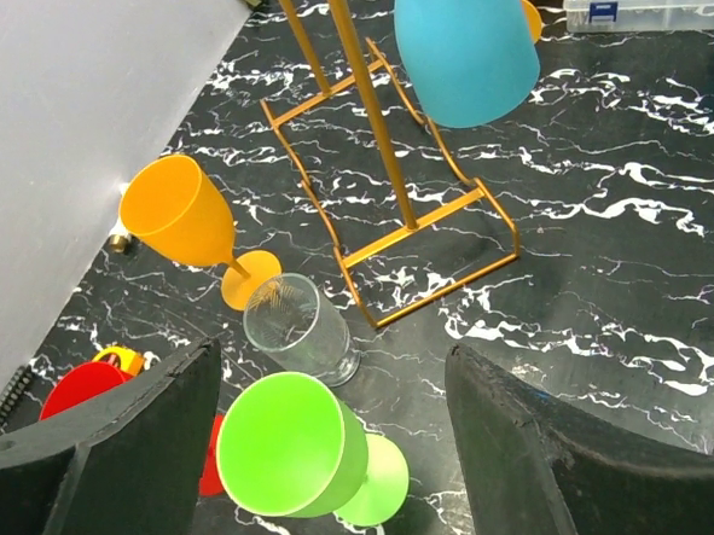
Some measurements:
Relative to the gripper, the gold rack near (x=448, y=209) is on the right.
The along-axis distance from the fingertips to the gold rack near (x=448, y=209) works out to three hundred fifteen millimetres.
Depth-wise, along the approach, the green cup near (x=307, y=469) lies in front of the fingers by sixty millimetres.
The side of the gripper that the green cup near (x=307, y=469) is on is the left.
